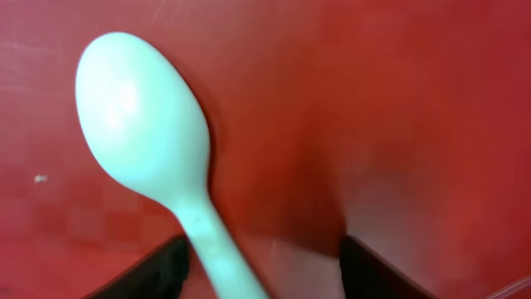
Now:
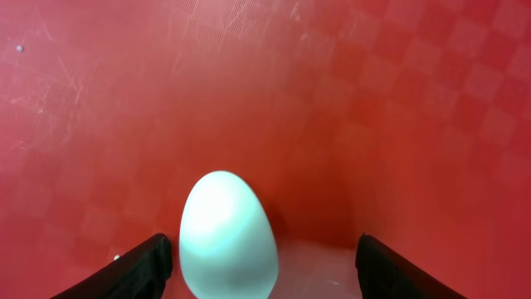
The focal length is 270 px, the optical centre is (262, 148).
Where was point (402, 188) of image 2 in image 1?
[347, 18]
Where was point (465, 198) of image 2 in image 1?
[434, 12]
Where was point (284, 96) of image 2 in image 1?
out of view
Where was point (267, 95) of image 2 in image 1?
out of view
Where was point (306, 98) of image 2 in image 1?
out of view
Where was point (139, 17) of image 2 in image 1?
out of view
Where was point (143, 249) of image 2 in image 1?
on the gripper
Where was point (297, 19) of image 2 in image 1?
out of view
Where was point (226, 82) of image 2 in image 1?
out of view
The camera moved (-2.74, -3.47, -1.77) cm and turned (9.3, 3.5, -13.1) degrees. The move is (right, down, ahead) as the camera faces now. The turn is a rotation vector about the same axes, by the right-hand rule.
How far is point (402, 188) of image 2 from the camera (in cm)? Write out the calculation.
Match in image 1: (347, 18)
Lens distortion: small
With the camera's turn undone = (347, 18) rotated by (-9.3, -3.5, 13.1) degrees = (346, 89)
Disparity in y = 89 − 188 = -99 px
Pixels from centre = 89 − 148 = -59 px
Depth = (focal length × move down − pixels from centre × move ahead) ÷ disparity = (270 × (-3.47) − (-59) × (-1.77)) ÷ (-99) = (-936.9 − 104.43) ÷ (-99) = -1041.33 ÷ (-99) = 10.5 cm
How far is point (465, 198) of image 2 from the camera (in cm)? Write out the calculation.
Match in image 1: (434, 12)
Lens distortion: small
With the camera's turn undone = (434, 12) rotated by (-9.3, -3.5, 13.1) degrees = (423, 103)
Disparity in y = 103 − 198 = -95 px
Pixels from centre = 103 − 148 = -45 px
Depth = (focal length × move down − pixels from centre × move ahead) ÷ disparity = (270 × (-3.47) − (-45) × (-1.77)) ÷ (-95) = (-936.9 − 79.65) ÷ (-95) = -1016.55 ÷ (-95) = 10.7 cm
